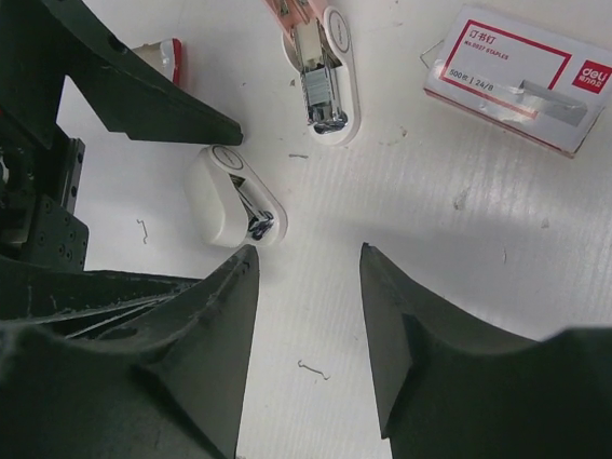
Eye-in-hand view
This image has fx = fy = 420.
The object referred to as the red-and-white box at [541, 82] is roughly 0.066 m long.
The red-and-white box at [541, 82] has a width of 0.039 m.
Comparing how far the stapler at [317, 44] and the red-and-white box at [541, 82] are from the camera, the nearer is the red-and-white box.
